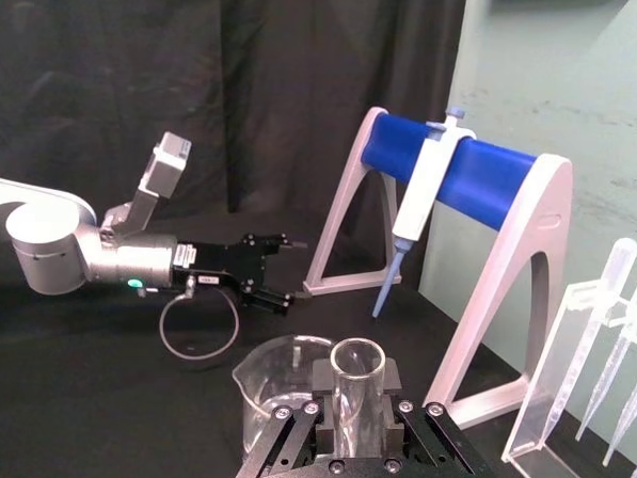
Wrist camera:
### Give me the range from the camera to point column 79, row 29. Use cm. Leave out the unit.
67.5

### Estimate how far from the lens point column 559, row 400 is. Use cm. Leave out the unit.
35.2

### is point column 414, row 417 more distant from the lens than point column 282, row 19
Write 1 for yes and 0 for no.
0

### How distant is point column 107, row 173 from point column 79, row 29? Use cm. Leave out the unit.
24.2

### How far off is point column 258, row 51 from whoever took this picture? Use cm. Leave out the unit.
79.8

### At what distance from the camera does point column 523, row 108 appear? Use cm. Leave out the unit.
78.0

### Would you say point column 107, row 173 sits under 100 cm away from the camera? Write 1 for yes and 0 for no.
1

